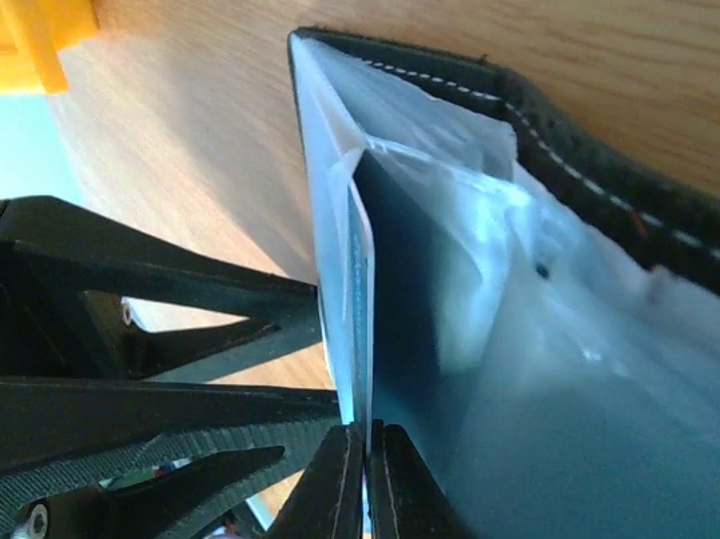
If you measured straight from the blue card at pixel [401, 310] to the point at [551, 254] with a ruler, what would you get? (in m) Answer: 0.031 m
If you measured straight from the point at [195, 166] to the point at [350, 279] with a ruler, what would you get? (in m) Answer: 0.120 m
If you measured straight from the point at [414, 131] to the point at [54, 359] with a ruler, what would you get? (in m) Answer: 0.118 m
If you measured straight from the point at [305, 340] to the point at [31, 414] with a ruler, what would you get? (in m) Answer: 0.070 m
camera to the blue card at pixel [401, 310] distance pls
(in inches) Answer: 3.5 in
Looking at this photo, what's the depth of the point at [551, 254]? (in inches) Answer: 2.6 in
